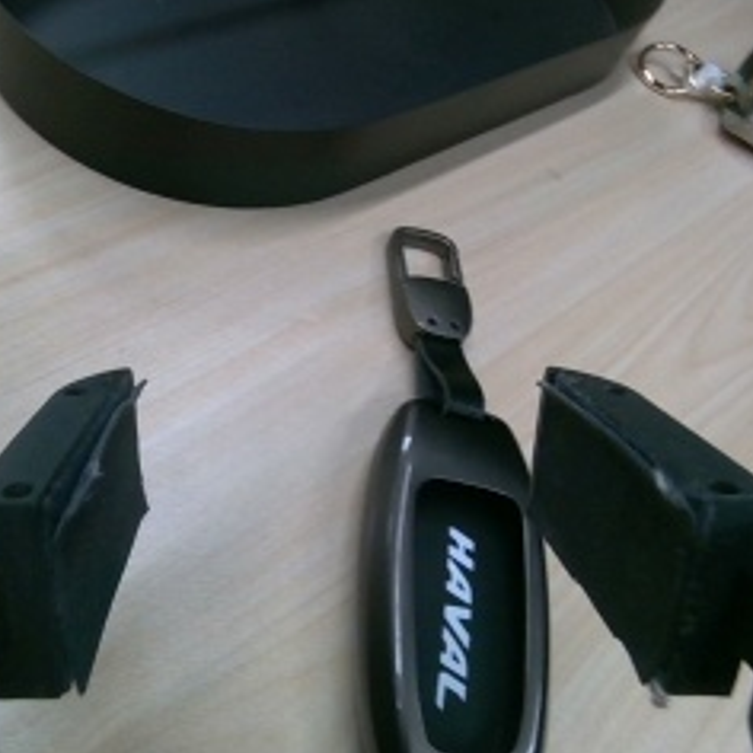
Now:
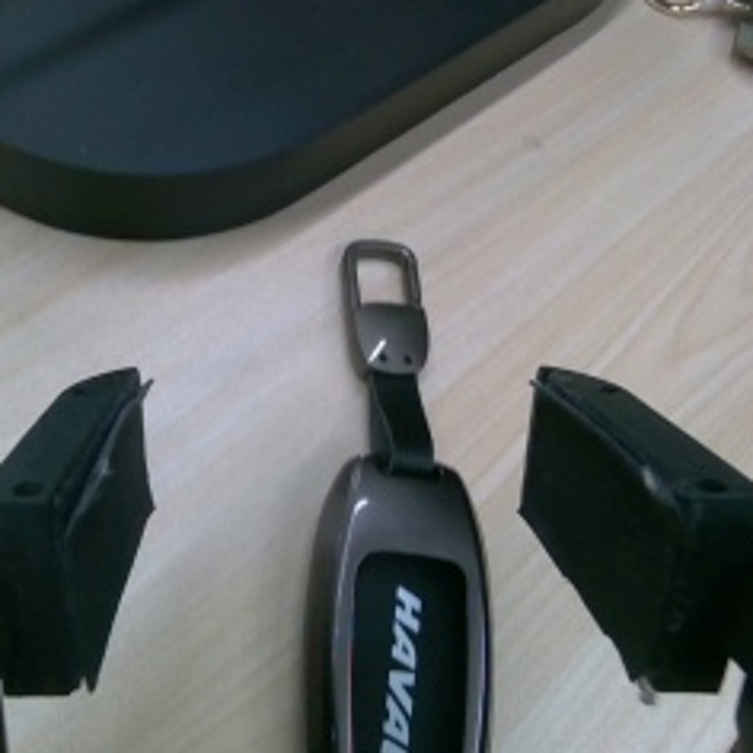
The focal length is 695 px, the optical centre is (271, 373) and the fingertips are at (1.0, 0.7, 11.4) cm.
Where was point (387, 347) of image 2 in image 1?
[434, 313]
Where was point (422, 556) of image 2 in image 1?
[480, 489]
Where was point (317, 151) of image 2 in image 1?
[370, 140]
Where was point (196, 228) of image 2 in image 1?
[253, 199]
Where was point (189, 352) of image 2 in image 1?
[244, 302]
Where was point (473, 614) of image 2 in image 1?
[528, 552]
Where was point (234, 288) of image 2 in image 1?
[287, 254]
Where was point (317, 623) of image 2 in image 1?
[372, 553]
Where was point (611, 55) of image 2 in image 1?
[616, 118]
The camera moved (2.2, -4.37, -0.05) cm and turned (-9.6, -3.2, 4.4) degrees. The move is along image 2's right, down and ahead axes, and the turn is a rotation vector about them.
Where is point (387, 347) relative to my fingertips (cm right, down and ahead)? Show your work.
Same point in image 1: (434, 313)
Lens distortion: small
Corrected for the turn = (434, 313) rotated by (9.6, 3.2, -4.4) degrees = (471, 176)
Parallax in y = 176 − 347 = -171 px
Pixels from centre = 176 − 373 = -197 px
Depth = (focal length × move down − pixels from centre × move ahead) ÷ parallax = (695 × (-4.37) − (-197) × (-0.05)) ÷ (-171) = (-3037.15 − 9.85) ÷ (-171) = -3047 ÷ (-171) = 17.8 cm
Right of the camera = (x − centre x) × depth ÷ focal length = (387 − 271) × 17.8 ÷ 695 = 3.0 cm
Down from the camera = (y − centre y) × depth ÷ focal length = (347 − 373) × 17.8 ÷ 695 = -0.7 cm
From the fingertips = (right, down, depth) − fingertips = (3.0, -0.7, 17.8) − (1.0, 0.7, 11.4) = (2.0, -1.4, 6.4) cm
Between the fingers? no
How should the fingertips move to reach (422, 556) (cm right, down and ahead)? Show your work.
Same point in image 1: (480, 489)
Lens distortion: small
Corrected for the turn = (480, 489) rotated by (9.6, 3.2, -4.4) degrees = (524, 355)
Parallax in y = 355 − 556 = -201 px
Pixels from centre = 355 − 373 = -18 px
Depth = (focal length × move down − pixels from centre × move ahead) ÷ parallax = (695 × (-4.37) − (-18) × (-0.05)) ÷ (-201) = (-3037.15 − 0.9) ÷ (-201) = -3038.05 ÷ (-201) = 15.1 cm
Right of the camera = (x − centre x) × depth ÷ focal length = (422 − 271) × 15.1 ÷ 695 = 3.3 cm
Down from the camera = (y − centre y) × depth ÷ focal length = (556 − 373) × 15.1 ÷ 695 = 4.0 cm
From the fingertips = (right, down, depth) − fingertips = (3.3, 4.0, 15.1) − (1.0, 0.7, 11.4) = (2.3, 3.3, 3.7) cm
Between the fingers? no
